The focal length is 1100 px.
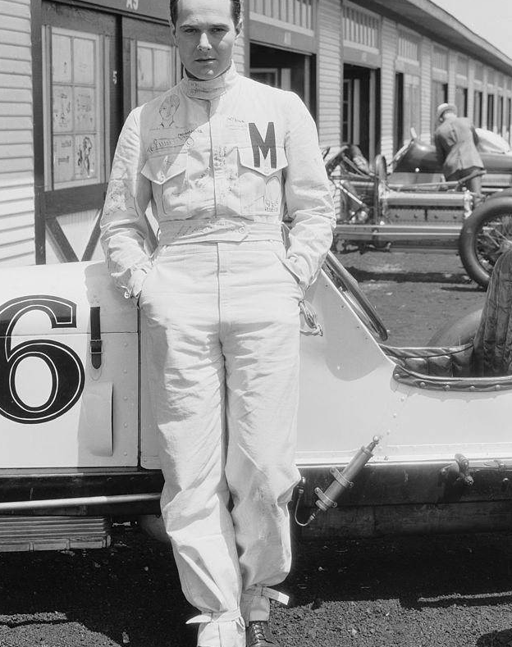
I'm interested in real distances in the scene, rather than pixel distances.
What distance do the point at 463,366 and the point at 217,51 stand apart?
1.72 metres

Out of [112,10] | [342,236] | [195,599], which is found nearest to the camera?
[195,599]

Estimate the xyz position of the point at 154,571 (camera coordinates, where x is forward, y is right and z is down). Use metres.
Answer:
(3.89, -0.36, 0.88)

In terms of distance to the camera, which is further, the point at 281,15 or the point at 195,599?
the point at 281,15

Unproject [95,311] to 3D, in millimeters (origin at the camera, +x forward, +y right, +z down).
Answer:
(3316, -484, -37)

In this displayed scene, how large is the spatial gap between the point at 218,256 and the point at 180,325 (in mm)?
239

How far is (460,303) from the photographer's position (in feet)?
33.7

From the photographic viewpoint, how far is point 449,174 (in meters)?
13.1

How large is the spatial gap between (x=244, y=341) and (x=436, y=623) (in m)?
1.14

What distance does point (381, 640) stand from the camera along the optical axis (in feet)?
11.0

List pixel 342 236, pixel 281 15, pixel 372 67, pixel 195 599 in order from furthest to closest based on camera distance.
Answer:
pixel 372 67, pixel 281 15, pixel 342 236, pixel 195 599

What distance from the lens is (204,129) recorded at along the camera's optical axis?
10.7 feet

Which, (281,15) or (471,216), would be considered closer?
(471,216)

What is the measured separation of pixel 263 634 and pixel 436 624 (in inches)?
23.7

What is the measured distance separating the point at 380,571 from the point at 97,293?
4.74 feet

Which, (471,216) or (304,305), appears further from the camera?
(471,216)

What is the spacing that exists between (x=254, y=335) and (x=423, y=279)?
919cm

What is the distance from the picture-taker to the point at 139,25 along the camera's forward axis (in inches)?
410

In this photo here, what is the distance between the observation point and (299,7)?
52.6ft

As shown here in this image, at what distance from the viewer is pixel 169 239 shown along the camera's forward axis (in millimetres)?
3268

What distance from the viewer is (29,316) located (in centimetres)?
332

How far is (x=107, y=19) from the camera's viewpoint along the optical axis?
9.74 metres

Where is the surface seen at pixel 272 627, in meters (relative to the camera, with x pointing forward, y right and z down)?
(3.44, 0.05, 0.95)
